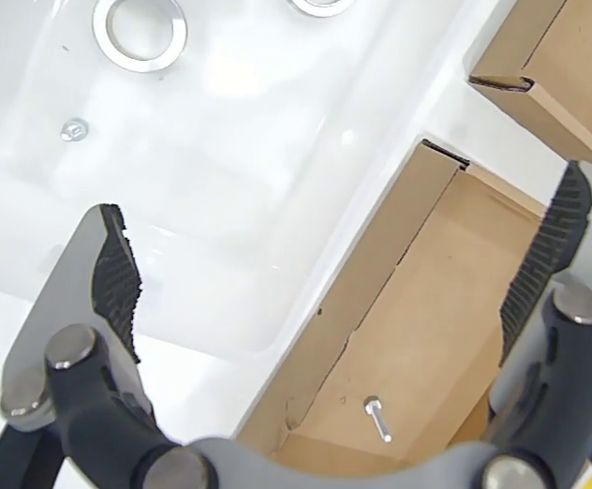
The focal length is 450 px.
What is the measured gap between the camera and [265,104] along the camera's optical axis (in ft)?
0.960

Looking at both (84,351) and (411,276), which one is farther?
(411,276)

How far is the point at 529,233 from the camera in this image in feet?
1.214

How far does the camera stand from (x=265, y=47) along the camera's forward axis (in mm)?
277

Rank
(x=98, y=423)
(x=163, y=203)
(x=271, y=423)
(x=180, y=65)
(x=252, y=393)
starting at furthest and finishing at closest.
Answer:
1. (x=252, y=393)
2. (x=271, y=423)
3. (x=163, y=203)
4. (x=180, y=65)
5. (x=98, y=423)

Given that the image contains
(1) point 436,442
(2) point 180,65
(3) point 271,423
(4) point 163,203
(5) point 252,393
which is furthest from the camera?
(1) point 436,442

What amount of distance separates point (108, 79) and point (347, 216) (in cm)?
18.0

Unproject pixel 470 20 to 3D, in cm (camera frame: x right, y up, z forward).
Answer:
(11.6, 15.2, 28.1)

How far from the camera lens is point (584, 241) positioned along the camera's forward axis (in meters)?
0.084

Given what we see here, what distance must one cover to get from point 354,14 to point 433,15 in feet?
0.184

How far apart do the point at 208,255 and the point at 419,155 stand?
0.543 feet

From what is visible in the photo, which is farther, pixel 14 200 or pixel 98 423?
pixel 14 200

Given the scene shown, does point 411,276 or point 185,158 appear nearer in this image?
point 185,158

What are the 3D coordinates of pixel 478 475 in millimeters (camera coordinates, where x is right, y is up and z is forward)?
(23, -30, 60)

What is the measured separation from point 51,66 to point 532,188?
0.351 m

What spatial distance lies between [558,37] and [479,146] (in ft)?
0.326

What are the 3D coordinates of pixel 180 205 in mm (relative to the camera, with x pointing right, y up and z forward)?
(-81, 26, 314)

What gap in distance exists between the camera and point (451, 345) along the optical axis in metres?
0.405

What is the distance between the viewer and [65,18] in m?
0.255

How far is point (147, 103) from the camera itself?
11.10 inches

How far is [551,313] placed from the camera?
78 millimetres

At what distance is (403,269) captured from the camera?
361 millimetres

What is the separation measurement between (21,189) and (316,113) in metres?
0.187
